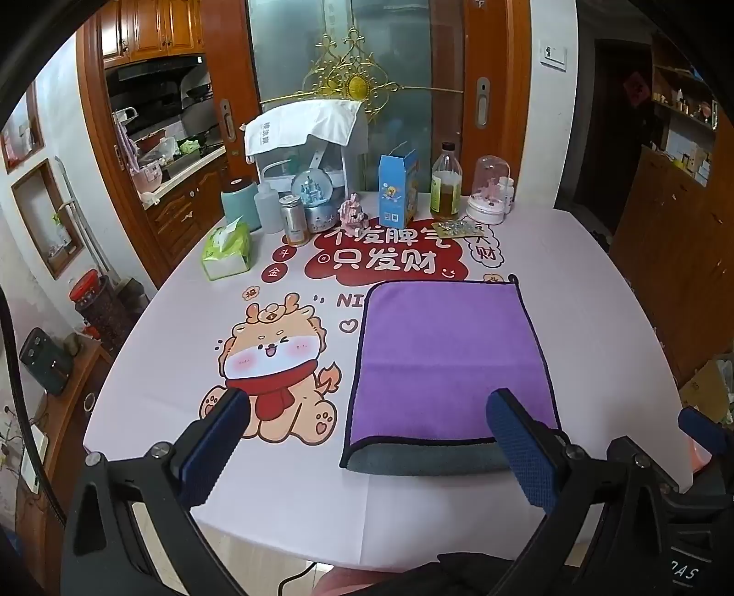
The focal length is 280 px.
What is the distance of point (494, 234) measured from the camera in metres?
0.625

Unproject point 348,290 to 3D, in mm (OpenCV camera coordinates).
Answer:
(-30, -37, 513)

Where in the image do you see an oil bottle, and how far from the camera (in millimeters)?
[446,183], 593 millimeters

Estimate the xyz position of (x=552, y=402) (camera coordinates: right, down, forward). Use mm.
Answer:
(269, 132, 326)

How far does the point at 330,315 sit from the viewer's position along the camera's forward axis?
472 mm

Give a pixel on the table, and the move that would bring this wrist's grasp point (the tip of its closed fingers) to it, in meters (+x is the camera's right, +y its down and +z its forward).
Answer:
(596, 322), offset (0.455, -0.013, 0.286)

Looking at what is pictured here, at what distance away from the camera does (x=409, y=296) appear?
0.485 meters

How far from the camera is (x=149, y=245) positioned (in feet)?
3.651

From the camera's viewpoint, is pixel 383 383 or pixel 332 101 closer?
pixel 383 383

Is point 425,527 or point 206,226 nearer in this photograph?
point 425,527

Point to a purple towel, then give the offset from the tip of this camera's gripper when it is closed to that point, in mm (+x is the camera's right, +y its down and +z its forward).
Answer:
[452, 356], offset (127, 33, 265)

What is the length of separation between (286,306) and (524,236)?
590mm

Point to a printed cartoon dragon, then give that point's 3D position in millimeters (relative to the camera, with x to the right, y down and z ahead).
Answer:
(270, 362), at (-145, 80, 411)

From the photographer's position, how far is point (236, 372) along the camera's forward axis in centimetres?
40.0

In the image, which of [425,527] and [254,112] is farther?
[254,112]

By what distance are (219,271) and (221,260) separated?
28 mm

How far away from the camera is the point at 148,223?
3.512ft

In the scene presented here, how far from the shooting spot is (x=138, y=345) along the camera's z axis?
1.453ft

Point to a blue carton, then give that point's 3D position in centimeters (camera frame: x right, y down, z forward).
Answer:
(397, 191), at (7.0, -26.2, 57.8)

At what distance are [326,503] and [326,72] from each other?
0.972 meters

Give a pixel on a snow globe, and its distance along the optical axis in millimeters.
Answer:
[317, 202], 612 millimeters

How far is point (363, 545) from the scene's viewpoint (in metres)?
0.232

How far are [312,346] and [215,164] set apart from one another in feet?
6.166
